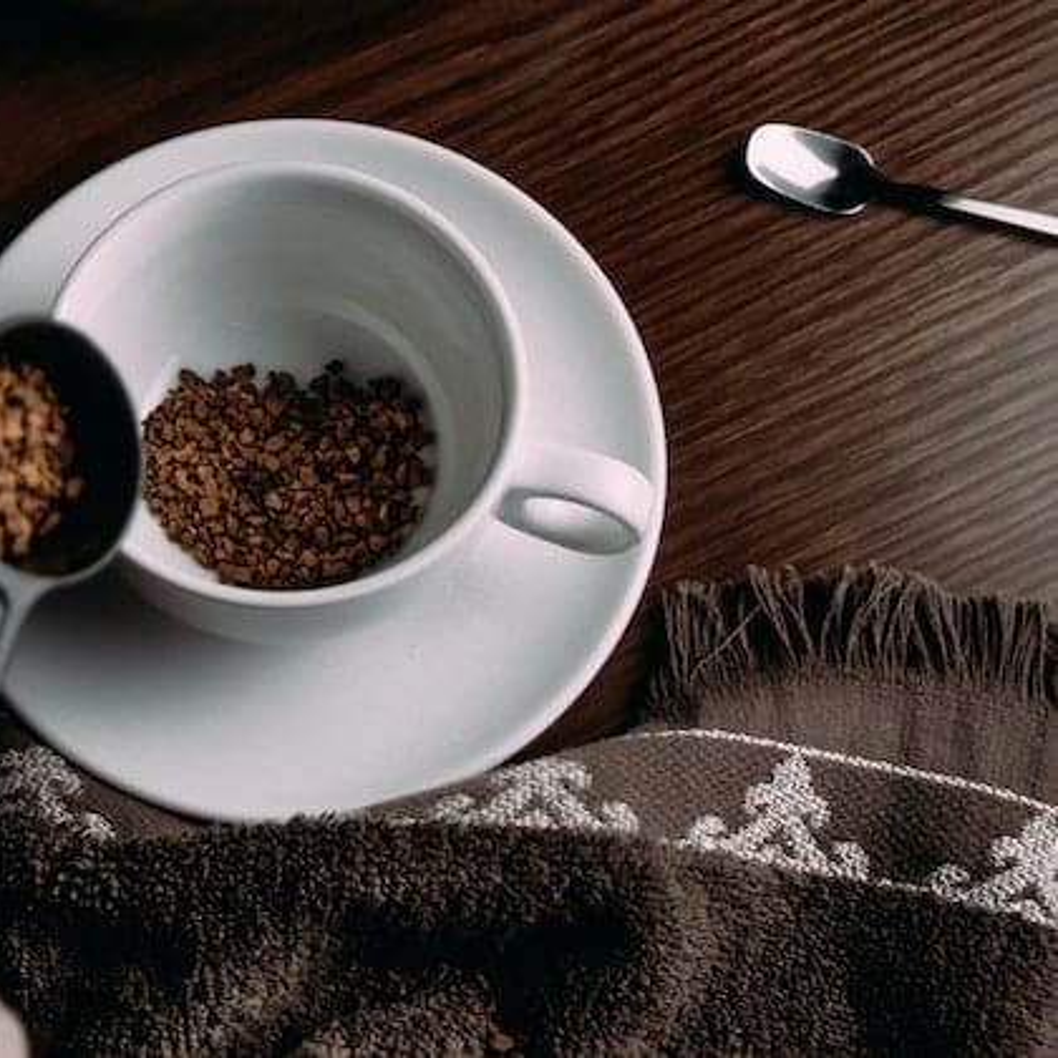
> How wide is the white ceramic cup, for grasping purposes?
3.9 in
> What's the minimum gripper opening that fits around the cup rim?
3.5 in
